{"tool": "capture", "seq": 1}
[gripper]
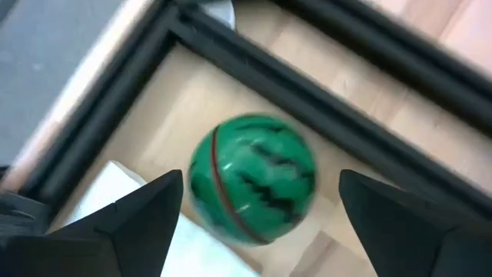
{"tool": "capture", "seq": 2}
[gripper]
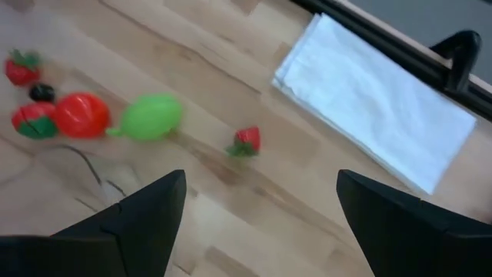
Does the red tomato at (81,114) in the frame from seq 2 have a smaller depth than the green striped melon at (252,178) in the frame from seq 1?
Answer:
no
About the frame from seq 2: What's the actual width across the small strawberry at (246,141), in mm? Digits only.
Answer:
31
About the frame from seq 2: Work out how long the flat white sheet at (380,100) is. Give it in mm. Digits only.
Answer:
241
